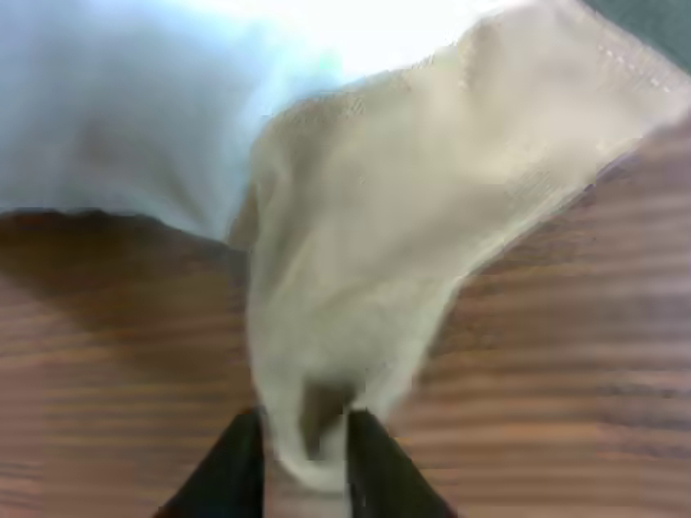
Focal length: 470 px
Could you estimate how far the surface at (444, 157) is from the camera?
Around 10.2 centimeters.
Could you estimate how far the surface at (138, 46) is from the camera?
Around 11.0 centimeters.
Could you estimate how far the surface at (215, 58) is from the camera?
Around 10.7 centimeters.
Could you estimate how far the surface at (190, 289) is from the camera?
Around 14.6 centimeters.
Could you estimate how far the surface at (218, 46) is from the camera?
Around 10.5 centimeters.
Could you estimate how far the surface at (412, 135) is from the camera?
Around 10.2 centimeters.
